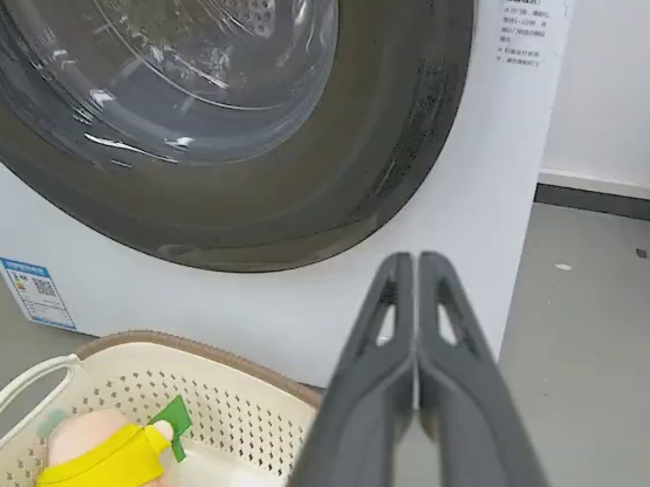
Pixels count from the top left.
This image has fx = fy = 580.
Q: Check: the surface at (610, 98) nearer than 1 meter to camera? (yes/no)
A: Yes
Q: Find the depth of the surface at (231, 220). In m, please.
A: 0.517 meters or so.
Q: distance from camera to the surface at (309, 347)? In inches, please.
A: Close to 25.5 inches.
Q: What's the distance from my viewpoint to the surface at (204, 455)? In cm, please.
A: Estimated at 64.3 centimeters.
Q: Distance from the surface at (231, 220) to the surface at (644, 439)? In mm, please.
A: ~533 millimeters
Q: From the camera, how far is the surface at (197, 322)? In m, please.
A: That's 0.687 meters.
